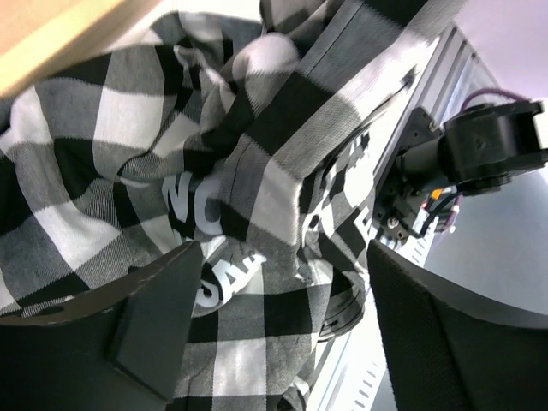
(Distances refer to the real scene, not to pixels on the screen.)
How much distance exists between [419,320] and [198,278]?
0.306ft

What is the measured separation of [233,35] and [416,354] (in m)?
0.273

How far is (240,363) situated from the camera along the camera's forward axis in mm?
250

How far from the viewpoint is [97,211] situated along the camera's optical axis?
229 mm

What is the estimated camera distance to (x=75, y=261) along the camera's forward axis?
0.205m

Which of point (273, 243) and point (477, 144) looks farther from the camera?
point (477, 144)

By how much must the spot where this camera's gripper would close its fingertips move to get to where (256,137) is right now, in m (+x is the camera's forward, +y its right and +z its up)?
(0.000, -0.011, 0.050)

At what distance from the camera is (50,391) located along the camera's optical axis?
6.0cm

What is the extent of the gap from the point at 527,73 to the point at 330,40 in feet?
2.008

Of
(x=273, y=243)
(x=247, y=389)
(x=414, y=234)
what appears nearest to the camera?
(x=273, y=243)

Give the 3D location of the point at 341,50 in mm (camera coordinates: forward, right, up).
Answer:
(144, 27, 67)

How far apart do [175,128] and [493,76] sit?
0.636m

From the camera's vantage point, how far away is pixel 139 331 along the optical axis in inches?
3.50

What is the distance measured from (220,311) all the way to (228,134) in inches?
6.44

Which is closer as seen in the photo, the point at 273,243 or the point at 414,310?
the point at 414,310

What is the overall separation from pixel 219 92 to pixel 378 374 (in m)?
0.350

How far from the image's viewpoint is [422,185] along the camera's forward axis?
40.9 cm

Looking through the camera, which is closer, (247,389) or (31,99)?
(31,99)

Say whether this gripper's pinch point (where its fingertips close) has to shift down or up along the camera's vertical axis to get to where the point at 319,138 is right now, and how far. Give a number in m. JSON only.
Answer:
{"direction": "up", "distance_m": 0.047}

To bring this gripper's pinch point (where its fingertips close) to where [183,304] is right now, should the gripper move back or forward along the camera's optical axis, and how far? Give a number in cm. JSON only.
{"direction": "back", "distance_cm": 2.4}

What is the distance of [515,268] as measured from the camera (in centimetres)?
55.9

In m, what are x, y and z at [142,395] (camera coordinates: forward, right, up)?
(0.091, -0.037, -0.052)

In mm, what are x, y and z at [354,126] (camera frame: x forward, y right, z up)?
(139, 31, 33)

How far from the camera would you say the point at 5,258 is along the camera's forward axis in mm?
202

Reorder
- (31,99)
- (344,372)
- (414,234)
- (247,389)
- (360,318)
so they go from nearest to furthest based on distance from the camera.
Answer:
(31,99)
(247,389)
(360,318)
(344,372)
(414,234)

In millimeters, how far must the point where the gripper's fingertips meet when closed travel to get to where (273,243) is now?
16

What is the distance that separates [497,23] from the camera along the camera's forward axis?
0.536m
